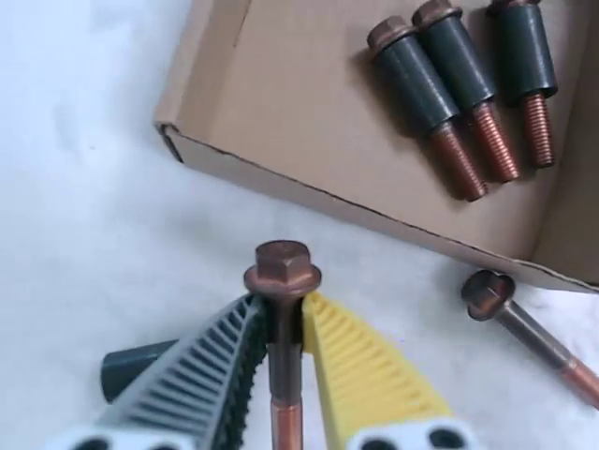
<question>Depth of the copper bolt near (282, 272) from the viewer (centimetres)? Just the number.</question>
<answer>11.1</answer>
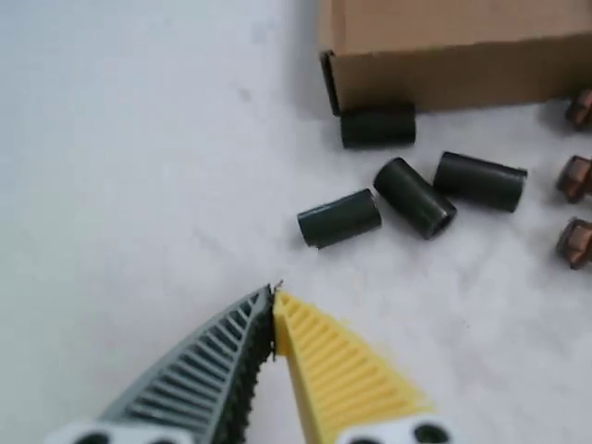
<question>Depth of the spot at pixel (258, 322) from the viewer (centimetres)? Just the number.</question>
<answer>11.3</answer>
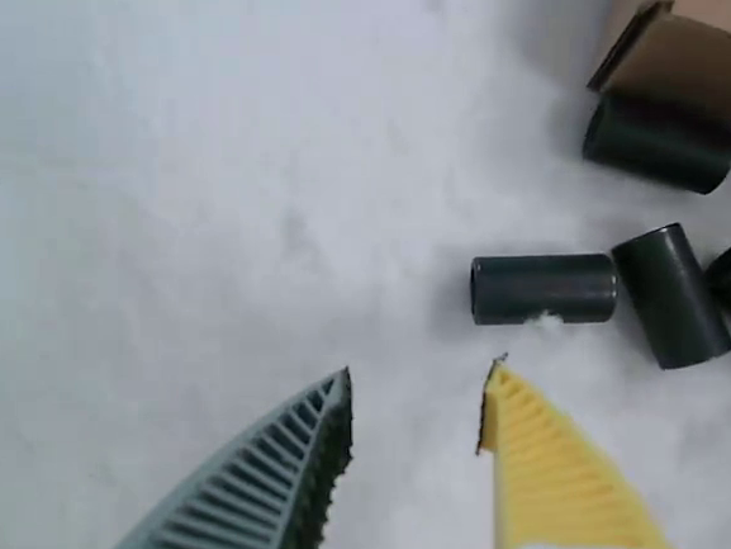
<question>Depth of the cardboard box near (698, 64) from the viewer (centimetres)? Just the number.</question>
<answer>13.1</answer>
